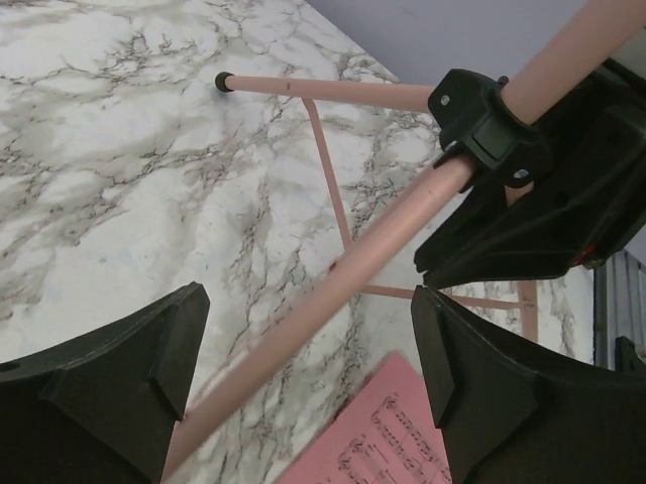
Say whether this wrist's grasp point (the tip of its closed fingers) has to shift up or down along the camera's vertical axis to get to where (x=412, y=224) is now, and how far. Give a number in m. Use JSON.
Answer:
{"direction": "up", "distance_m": 0.028}

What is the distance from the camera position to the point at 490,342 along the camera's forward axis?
0.091 metres

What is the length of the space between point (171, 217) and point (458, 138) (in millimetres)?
241

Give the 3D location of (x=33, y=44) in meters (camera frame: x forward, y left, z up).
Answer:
(0.345, 0.257, 0.178)

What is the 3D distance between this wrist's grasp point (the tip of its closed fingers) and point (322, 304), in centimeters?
0.6

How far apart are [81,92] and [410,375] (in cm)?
37.6

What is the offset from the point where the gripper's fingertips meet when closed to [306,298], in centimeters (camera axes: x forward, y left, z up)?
(0.3, 0.1, -0.1)

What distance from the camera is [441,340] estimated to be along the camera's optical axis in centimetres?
11.6

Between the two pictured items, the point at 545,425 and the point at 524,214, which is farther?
the point at 524,214

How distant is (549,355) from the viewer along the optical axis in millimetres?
84

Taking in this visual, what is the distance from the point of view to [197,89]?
407 mm

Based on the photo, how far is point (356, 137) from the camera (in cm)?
49.0

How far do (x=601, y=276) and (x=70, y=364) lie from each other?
69.8cm

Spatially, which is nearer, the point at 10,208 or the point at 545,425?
the point at 545,425

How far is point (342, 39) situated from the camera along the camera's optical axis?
0.612 m

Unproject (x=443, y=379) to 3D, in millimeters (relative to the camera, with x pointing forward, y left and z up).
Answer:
(114, -34, -38)

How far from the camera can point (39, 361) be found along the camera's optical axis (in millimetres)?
78

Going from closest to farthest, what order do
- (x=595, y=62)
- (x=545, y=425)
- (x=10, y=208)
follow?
(x=545, y=425) → (x=595, y=62) → (x=10, y=208)

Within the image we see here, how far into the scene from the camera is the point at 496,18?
55.3 centimetres

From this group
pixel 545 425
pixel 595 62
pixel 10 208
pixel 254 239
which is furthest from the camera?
pixel 254 239

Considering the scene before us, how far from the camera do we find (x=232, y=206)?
350mm

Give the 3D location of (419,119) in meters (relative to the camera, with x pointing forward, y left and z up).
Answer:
(0.589, -0.139, 0.190)

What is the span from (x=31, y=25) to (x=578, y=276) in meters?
0.706

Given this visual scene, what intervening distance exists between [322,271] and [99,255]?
0.580 ft

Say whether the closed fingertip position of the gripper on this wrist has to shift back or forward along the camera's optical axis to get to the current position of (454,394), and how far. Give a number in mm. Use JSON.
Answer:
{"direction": "back", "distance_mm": 45}

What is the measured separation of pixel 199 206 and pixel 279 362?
221 millimetres

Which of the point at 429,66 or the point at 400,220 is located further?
the point at 429,66
